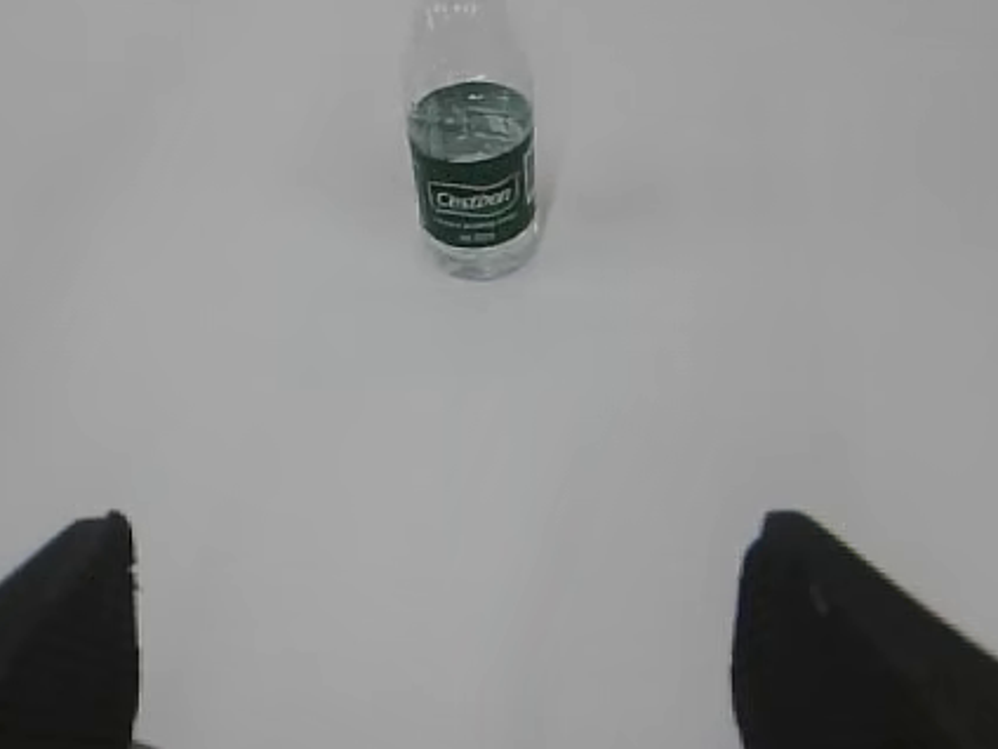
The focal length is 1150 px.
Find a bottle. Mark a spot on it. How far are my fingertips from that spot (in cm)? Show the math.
Where the fingertips would meet: at (427, 553), depth: about 12.1 cm
Bottle: at (467, 76), depth: about 49.8 cm
Forward = object depth - fingertip depth = 49.8 - 12.1 = 37.7 cm
Right of the fingertips: about 1.4 cm
Down from the fingertips: about -12.6 cm
Total distance = sqrt(forward^2 + right^2 + down^2) = sqrt(37.7^2 + 1.4^2 + (-12.6)^2) = 39.8 cm
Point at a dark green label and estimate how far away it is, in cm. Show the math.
Location: (476, 201)
Edge pixels: (419, 199), (532, 188)
Size in the image = sqrt((532 - 419)^2 + (199 - 188)^2) = 114 px
Real size: about 5.3 cm
Distance = focal length * real size / size in the image = 1150 * 5.3 / 114 = 53.5 cm
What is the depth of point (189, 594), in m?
0.462
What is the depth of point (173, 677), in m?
0.437
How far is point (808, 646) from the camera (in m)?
0.099
